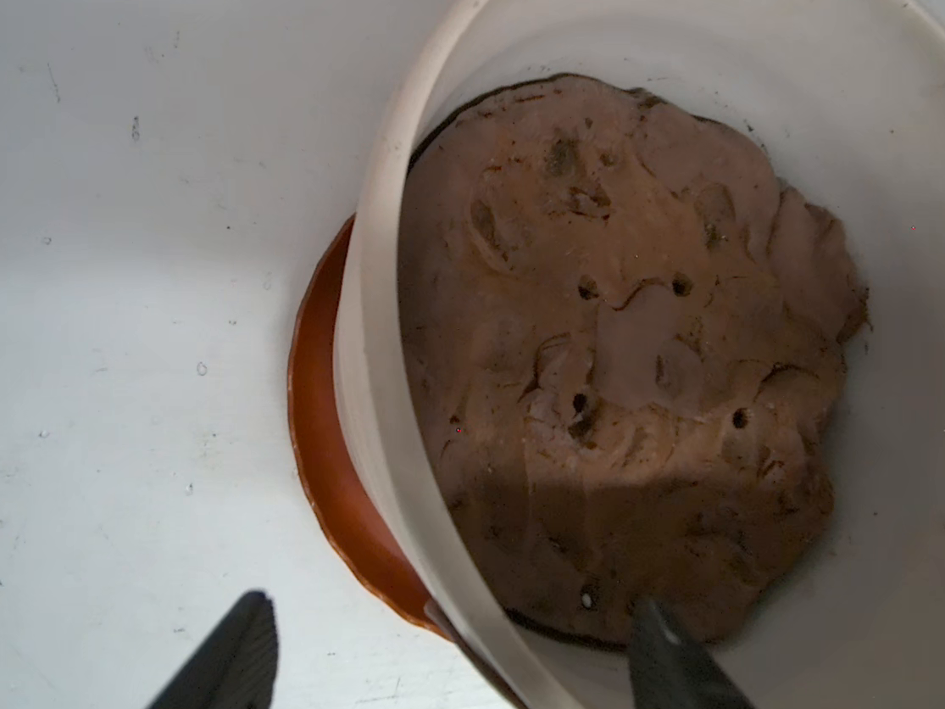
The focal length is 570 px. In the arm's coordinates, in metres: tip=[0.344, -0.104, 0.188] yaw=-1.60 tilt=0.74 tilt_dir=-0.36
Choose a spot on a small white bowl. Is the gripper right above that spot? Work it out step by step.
Small white bowl: at (894, 655)
Going straight down, the gripper lands at: (448, 609)
Offset right in the picture ≈ 0.131 m
Offset up in the picture ≈ -0.027 m
Picture right, in the arm's axes = (cos(yaw), sin(yaw)) = (cos(-1.60), sin(-1.60)) = (-0.029, -1.000)
Picture up, in the arm's axes = (-sin(yaw), cos(yaw)) = (1.000, -0.029)
Move = offset right * picture right + offset up * picture up = 0.131 * (-0.029, -1.000) + (-0.027) * (1.000, -0.029) = (-0.031, -0.130) m
New position = tip + move = (0.344, -0.104) + (-0.031, -0.130) = (0.313, -0.234) m
Distance to move = sqrt((-0.031)^2 + (-0.130)^2) = 0.134 m
Lined up (within 0.02 m)? 0.134 >= 0.02, so no
